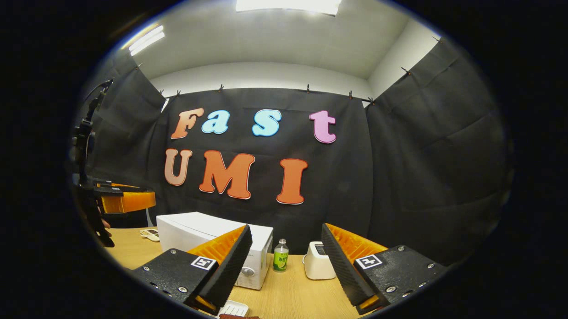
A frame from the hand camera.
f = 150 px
Estimate how far from the lens the spot at (209, 79) is. [millimetres]
1534
How far are the spot at (383, 111) and the spot at (342, 107) from each other (millimetres)?
323
depth check: the spot at (311, 103) beyond the spot at (322, 209)? Yes or no?
yes
Tell me how far into the scene the spot at (383, 111) sits, measured from the camera. [millimetres]
840
From where the camera stands, is the spot at (272, 165) or the spot at (333, 81) closer?
spot at (272, 165)
Depth estimate for the spot at (342, 107), please. [millimetres]
997
